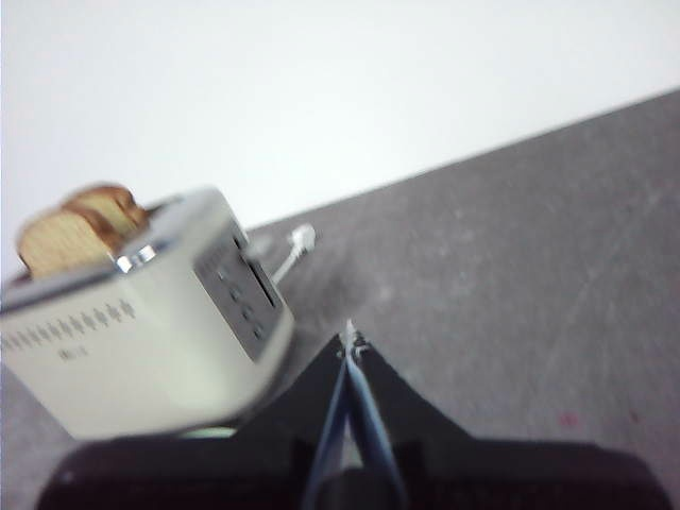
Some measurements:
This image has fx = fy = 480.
Find the distance between the spot at pixel 589,419 and the camera.
Answer:
approximately 11.8 in
What depth would a depth sensor at the camera report for the spot at pixel 281,32?
Answer:
approximately 28.8 in
I'd like to know which is nearer the camera: the spot at pixel 512,256 or the spot at pixel 463,167.
Answer:
the spot at pixel 512,256
Camera-to-spot at pixel 370,123 range?
Answer:
approximately 30.6 in
